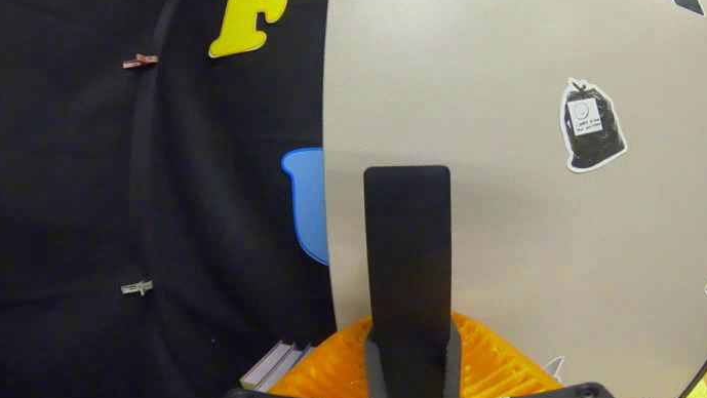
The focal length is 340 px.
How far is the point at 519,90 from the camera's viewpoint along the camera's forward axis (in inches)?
5.87

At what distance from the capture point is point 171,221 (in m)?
0.804

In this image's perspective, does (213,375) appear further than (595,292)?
Yes

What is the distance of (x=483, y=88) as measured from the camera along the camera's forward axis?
0.500 feet

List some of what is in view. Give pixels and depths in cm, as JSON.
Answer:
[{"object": "black upright handle", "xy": [406, 252], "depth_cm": 12.1}]

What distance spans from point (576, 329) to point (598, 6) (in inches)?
9.15

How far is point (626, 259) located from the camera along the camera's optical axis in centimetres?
15.0

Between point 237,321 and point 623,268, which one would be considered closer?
point 623,268

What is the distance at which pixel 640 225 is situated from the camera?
14.6 cm

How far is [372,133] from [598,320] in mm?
188

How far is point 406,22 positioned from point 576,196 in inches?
5.58

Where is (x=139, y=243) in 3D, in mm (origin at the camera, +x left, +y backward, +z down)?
(604, -793, 152)

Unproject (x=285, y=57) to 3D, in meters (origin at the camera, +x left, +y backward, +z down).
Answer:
(0.171, -0.712, -0.368)

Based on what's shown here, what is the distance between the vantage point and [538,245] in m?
0.157

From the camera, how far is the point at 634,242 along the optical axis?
148 millimetres

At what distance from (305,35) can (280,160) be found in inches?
13.31

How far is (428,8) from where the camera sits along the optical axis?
0.150 m
